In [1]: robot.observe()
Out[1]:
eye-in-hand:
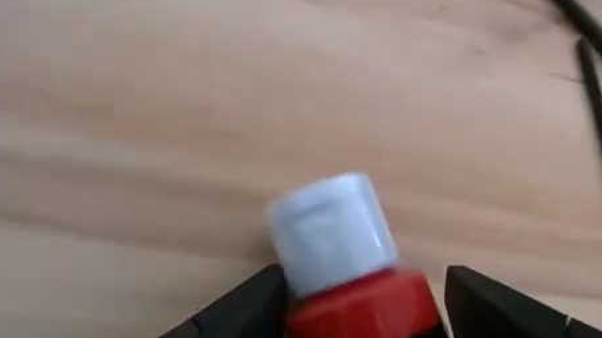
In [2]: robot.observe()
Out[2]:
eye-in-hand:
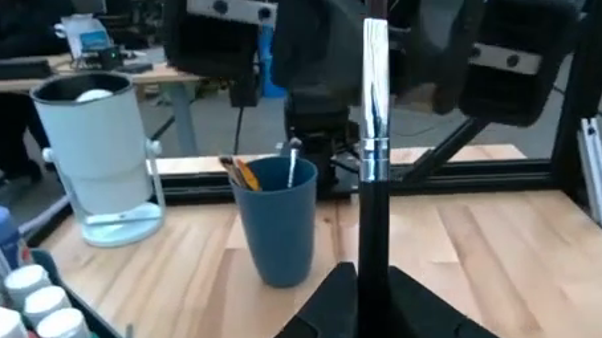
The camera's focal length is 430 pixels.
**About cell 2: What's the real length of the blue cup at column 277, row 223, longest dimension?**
5.5 inches

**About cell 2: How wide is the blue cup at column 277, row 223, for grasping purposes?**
2.9 inches

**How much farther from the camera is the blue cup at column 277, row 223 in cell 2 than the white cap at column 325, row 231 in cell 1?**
12.3 inches

